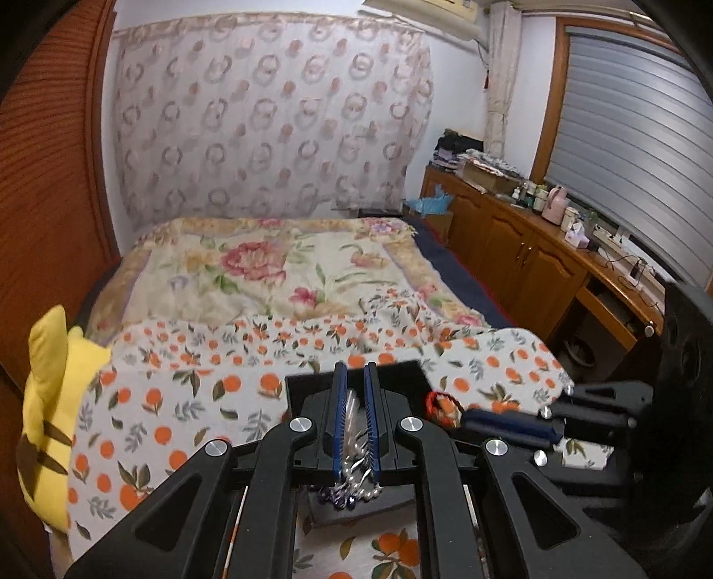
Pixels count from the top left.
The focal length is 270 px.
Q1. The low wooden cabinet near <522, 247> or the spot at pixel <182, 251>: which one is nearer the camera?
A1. The spot at pixel <182, 251>.

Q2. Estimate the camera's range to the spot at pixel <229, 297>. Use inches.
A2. 31.2 in.

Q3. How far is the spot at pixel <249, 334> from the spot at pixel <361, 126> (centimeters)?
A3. 173.2 cm.

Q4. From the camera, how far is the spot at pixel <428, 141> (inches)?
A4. 74.5 in.

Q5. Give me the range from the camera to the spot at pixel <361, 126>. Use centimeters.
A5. 167.3 cm.

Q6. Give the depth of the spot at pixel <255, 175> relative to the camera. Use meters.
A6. 1.681 m.

